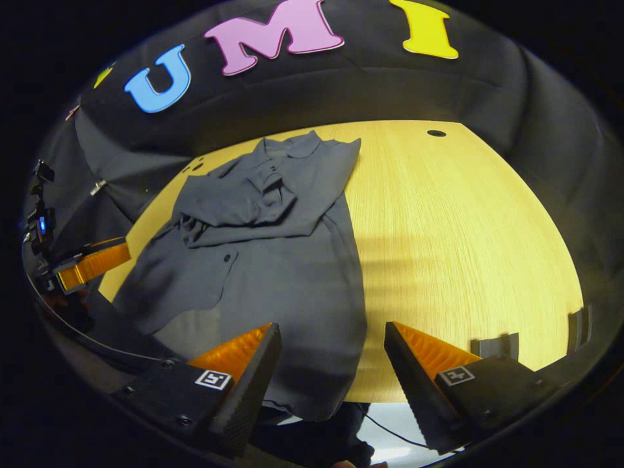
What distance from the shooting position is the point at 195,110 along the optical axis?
529 mm

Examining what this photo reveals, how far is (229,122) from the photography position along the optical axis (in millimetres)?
616

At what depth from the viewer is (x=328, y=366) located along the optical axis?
167 mm

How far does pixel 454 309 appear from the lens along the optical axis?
0.565ft

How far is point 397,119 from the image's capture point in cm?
56.2

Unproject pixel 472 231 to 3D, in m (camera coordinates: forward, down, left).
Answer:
(0.231, -0.005, -0.224)

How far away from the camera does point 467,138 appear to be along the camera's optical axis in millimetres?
416

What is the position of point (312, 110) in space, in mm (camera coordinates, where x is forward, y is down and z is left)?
(573, -459, 7)

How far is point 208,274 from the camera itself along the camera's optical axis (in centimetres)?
28.9

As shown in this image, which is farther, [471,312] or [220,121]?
[220,121]

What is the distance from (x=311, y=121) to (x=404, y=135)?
1.059ft

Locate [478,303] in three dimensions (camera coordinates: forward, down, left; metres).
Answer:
(0.166, 0.087, -0.185)

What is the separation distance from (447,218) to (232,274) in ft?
1.075

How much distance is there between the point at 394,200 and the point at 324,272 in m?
0.176

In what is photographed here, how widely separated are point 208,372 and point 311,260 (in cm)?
20.9

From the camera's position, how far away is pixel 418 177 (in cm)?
34.0

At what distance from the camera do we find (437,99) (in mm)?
439

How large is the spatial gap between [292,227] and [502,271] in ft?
0.996

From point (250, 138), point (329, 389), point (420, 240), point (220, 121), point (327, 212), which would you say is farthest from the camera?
point (250, 138)

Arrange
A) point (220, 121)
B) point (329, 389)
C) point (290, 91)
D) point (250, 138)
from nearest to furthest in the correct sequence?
point (329, 389)
point (290, 91)
point (220, 121)
point (250, 138)

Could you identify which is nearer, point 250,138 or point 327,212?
point 327,212

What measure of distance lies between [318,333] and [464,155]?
0.509 metres
